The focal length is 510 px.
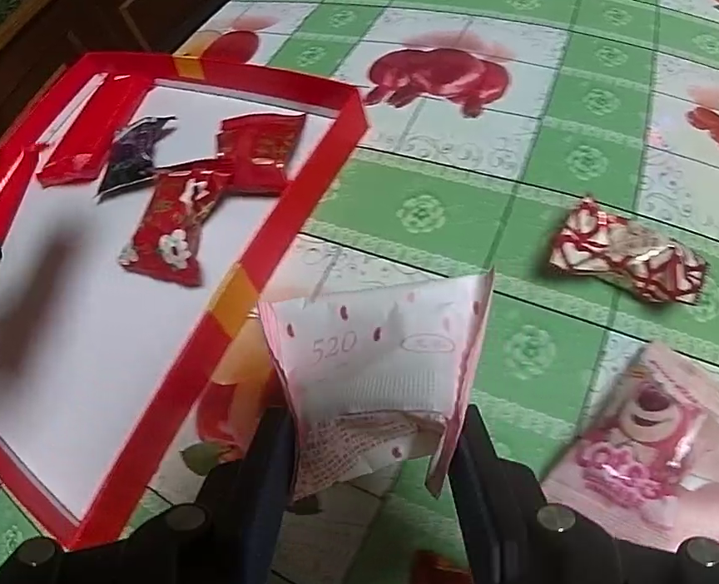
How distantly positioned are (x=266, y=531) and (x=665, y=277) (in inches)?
6.77

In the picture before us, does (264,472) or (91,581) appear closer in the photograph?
(91,581)

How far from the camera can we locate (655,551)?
6.7 centimetres

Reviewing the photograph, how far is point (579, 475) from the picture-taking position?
0.15m

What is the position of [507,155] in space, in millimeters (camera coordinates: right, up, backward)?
(74, 68, -242)

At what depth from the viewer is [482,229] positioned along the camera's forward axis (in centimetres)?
22.6

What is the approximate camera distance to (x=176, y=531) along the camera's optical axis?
7.1cm

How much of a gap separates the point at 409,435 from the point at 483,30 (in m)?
0.28

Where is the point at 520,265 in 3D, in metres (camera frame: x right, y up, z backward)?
(0.069, 0.011, -0.212)

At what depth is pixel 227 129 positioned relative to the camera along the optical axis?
10.74 inches

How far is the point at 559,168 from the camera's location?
0.23 metres

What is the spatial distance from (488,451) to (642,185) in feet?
0.60

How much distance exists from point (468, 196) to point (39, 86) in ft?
3.18

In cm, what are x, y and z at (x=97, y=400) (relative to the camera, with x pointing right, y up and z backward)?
(-12.9, -5.3, -22.4)

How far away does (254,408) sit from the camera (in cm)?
21.1

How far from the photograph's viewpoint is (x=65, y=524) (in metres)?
0.19

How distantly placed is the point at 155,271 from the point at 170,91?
16.1 cm

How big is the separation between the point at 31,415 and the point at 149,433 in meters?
0.10

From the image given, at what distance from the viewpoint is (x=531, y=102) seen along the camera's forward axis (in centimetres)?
25.6

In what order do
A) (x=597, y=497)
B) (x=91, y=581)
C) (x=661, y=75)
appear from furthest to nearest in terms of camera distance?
(x=661, y=75), (x=597, y=497), (x=91, y=581)

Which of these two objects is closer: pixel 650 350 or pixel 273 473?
pixel 273 473

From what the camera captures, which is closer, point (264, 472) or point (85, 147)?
point (264, 472)

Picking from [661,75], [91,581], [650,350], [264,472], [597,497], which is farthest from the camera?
[661,75]
